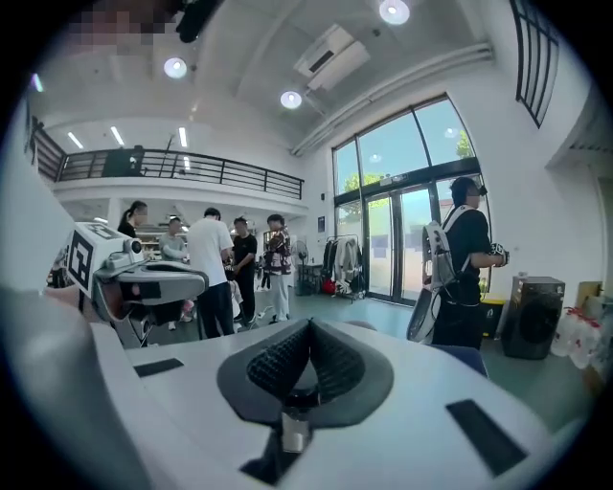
Out of the spot at (359, 239) and the spot at (322, 166), which one is the farther away?
1) the spot at (359, 239) 2) the spot at (322, 166)
Answer:
2) the spot at (322, 166)
How much distance separates the camera from the spot at (331, 294)?
1) 14.3 feet 2) 27.8 feet
Answer:
1) 14.3 feet
Work out how far the spot at (373, 270) is from the camera's viewpoint.
1) 12.6 feet 2) 21.0 feet
Answer:
1) 12.6 feet
